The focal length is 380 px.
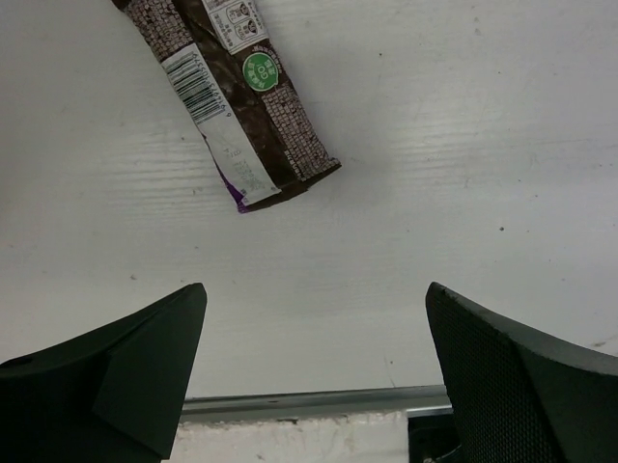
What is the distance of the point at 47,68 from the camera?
183mm

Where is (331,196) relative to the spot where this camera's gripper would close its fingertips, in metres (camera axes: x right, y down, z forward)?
(0.010, -0.041, 0.063)

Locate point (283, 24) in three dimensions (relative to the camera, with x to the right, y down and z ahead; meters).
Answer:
(-0.015, -0.098, 0.173)

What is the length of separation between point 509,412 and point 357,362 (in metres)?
0.20

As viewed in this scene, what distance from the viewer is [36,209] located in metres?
0.22

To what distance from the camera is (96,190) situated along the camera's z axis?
21.3cm

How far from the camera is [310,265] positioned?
0.23 m

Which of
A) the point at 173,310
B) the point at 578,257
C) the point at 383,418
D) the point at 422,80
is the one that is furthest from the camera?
the point at 383,418

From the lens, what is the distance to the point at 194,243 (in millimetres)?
228

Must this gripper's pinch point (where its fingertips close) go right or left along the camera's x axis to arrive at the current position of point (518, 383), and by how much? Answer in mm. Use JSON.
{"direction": "right", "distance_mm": 44}

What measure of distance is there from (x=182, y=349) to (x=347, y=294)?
0.14 meters

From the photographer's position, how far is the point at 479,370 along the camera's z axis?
0.10 metres

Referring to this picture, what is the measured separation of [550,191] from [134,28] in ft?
0.75

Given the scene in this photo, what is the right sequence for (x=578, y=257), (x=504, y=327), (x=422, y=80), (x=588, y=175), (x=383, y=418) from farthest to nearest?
(x=383, y=418) > (x=578, y=257) > (x=588, y=175) > (x=422, y=80) > (x=504, y=327)

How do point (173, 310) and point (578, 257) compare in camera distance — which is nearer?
point (173, 310)

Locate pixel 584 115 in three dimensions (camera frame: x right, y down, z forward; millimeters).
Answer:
(134, -61, 188)

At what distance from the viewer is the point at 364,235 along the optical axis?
224 millimetres

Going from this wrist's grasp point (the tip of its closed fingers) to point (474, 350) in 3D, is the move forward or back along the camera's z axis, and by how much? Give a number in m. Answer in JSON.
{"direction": "back", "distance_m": 0.047}

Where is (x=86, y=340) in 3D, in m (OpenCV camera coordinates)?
(-0.054, 0.024, 0.088)

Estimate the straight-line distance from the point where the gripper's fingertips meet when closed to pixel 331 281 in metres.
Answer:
0.09

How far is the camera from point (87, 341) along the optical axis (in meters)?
0.09

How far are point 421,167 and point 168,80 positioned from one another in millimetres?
136

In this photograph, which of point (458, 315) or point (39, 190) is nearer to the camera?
point (458, 315)

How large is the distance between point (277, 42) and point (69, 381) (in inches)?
6.36

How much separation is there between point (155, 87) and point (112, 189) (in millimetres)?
65

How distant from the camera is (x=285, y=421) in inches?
11.56

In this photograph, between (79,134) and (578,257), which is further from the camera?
(578,257)
